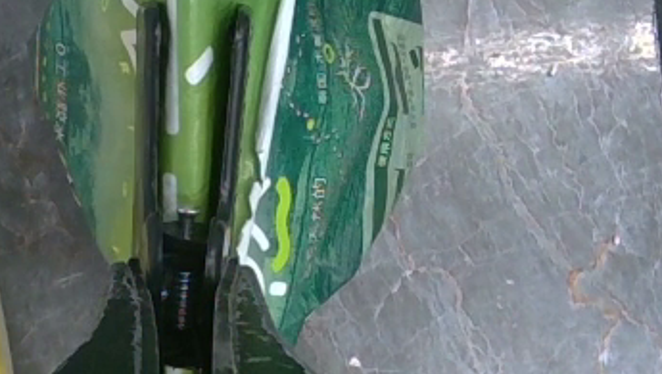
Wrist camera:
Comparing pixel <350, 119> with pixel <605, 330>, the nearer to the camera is pixel <350, 119>.
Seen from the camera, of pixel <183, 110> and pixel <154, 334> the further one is pixel <183, 110>.
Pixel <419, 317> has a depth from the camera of 331 millimeters.
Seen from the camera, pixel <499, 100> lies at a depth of 335 millimeters.
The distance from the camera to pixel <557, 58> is 336 millimeters.
